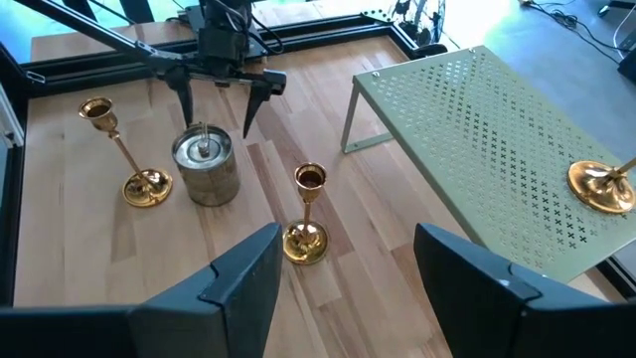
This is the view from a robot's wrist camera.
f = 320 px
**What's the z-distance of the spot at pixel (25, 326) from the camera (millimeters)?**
34

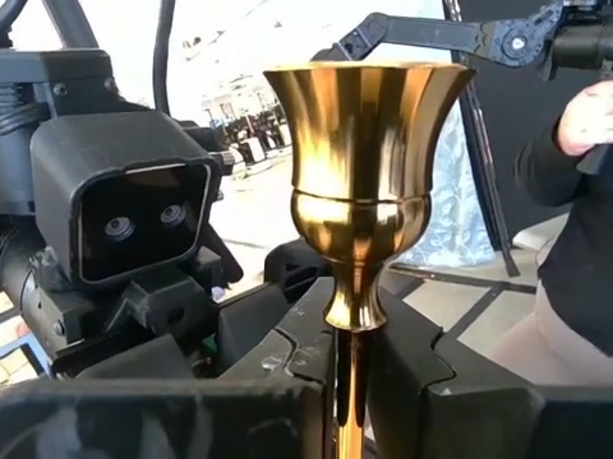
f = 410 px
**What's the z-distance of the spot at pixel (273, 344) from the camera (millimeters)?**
69

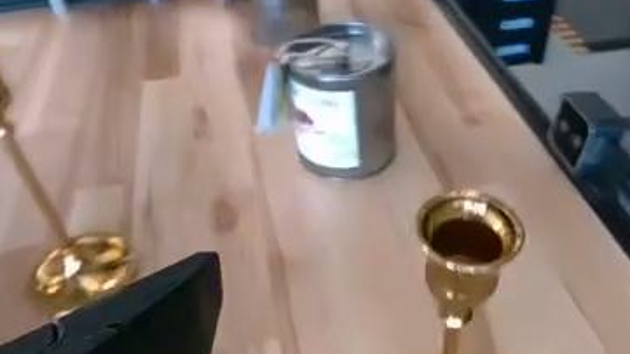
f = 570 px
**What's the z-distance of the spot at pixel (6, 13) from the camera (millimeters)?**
704

